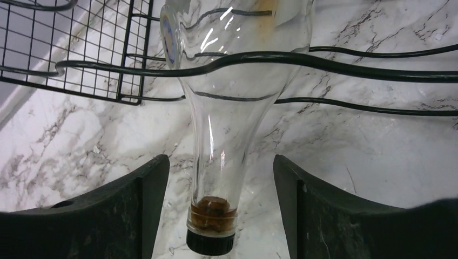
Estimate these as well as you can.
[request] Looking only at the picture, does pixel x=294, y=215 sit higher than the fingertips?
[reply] no
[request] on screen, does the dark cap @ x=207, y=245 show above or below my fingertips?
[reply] below
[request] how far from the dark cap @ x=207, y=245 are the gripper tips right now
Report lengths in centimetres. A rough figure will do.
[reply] 5
